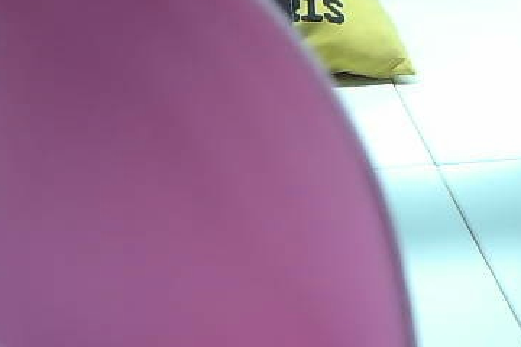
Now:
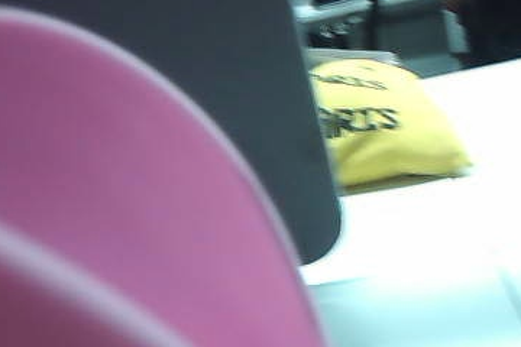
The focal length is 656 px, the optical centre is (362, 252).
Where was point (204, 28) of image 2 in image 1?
out of view
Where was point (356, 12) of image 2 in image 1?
out of view
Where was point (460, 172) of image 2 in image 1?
[403, 79]
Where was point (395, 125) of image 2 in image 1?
[341, 19]
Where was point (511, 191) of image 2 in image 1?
[451, 105]
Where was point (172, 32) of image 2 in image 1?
out of view
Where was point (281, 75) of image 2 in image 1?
out of view
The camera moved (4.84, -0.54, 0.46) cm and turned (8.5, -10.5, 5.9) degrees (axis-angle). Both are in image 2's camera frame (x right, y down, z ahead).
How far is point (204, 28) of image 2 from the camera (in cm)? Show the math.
Match in image 1: out of view, so can't triangulate
Depth by eye ~ 39.3 cm
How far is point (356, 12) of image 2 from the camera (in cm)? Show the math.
Match in image 1: out of view, so can't triangulate
Depth by eye ~ 379.4 cm
